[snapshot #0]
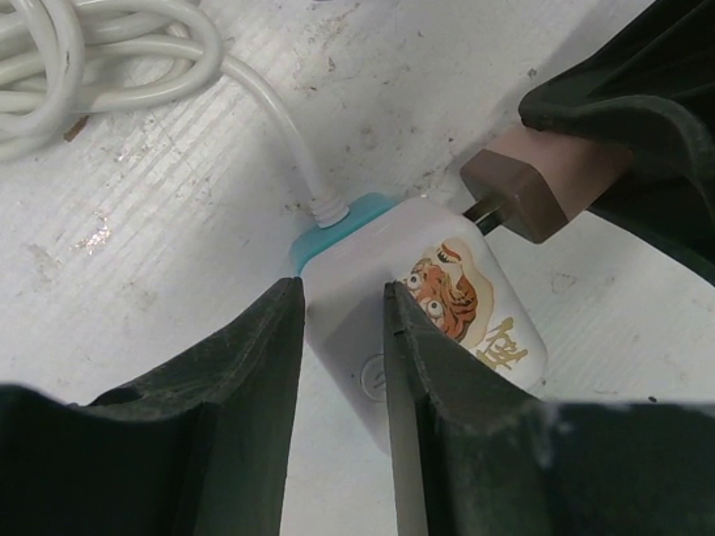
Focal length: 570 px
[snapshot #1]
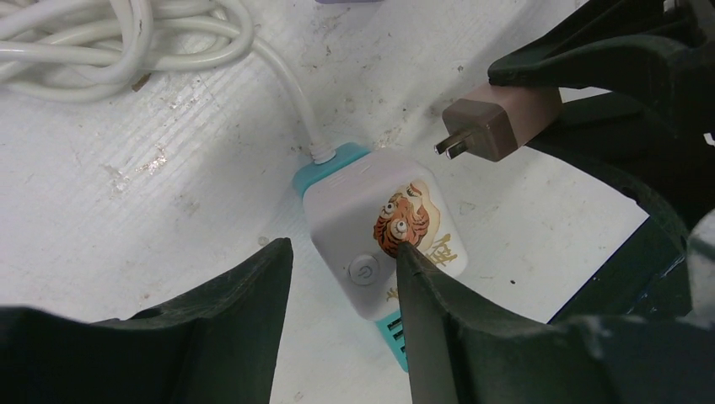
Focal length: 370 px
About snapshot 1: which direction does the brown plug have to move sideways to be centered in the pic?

left

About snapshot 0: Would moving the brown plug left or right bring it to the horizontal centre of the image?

left

